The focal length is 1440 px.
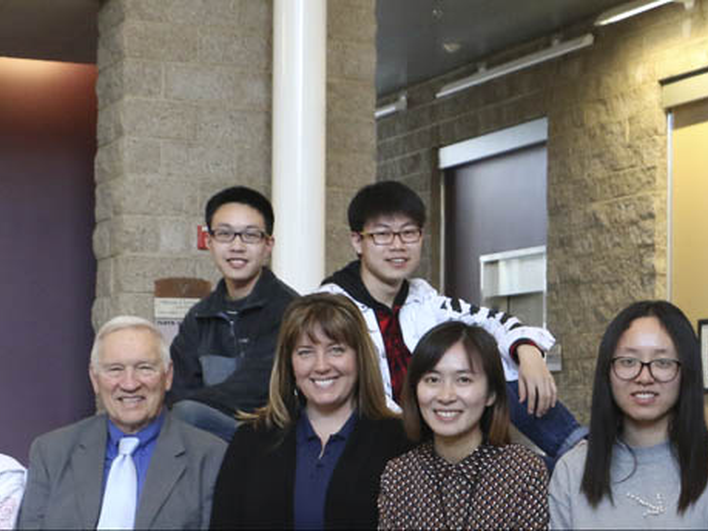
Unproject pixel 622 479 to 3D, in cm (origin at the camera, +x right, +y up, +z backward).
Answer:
(54, -43, -289)

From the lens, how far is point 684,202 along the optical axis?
7.33m

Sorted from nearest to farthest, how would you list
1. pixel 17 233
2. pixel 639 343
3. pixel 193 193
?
pixel 639 343, pixel 193 193, pixel 17 233

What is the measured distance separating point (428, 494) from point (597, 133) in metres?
5.28

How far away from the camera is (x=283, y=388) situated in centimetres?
317

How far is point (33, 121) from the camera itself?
7.09 metres

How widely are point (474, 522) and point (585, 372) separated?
5.03 meters

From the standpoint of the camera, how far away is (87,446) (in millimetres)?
3165

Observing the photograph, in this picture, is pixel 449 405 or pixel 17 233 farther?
pixel 17 233

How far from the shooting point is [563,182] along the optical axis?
8.19 meters

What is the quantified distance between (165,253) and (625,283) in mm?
3037

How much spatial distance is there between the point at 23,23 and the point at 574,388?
3.55m

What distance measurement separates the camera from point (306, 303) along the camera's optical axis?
314 centimetres

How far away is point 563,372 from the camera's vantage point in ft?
26.3

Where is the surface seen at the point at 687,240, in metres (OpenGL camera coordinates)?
(1.70, 0.13, -7.30)

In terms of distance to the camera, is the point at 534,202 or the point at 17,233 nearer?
the point at 17,233

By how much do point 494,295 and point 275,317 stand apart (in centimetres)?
575

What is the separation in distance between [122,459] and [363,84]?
115 inches

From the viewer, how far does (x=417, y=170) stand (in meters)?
9.93

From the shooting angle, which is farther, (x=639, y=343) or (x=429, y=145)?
(x=429, y=145)

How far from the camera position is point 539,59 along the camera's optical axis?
8.17 metres

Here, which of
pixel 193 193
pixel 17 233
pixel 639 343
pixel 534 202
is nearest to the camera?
pixel 639 343

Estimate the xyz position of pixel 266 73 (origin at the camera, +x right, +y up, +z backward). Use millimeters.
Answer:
(-344, 752, -5665)
